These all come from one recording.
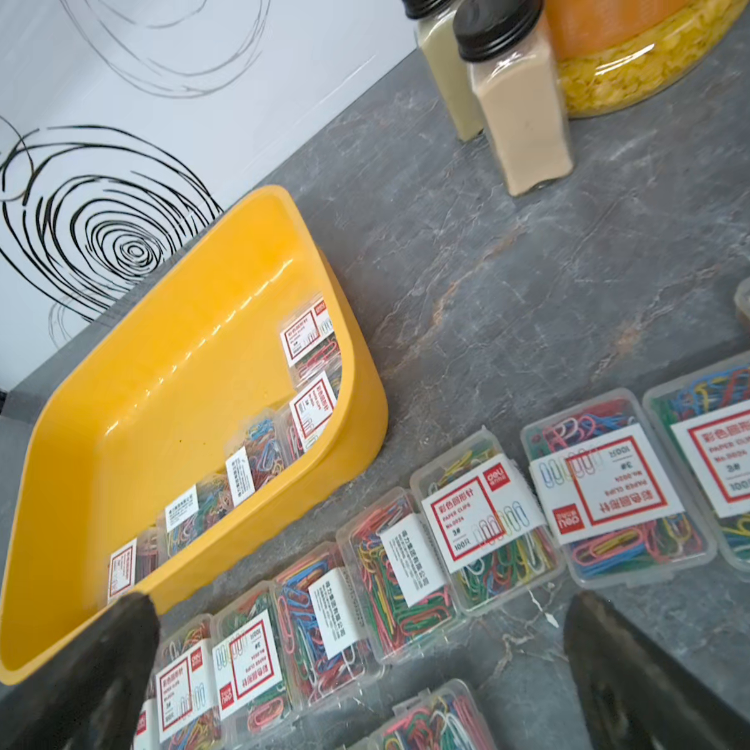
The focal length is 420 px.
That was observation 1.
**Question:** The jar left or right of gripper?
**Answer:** Right

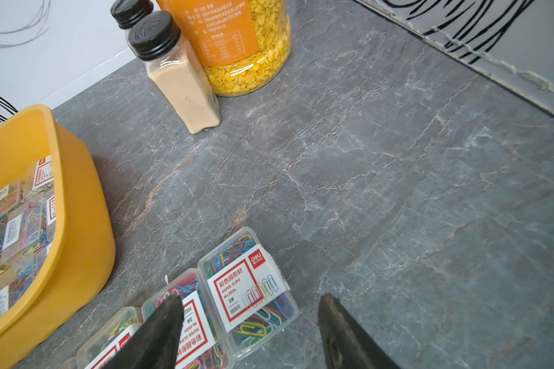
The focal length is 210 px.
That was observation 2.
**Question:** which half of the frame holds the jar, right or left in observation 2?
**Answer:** Left

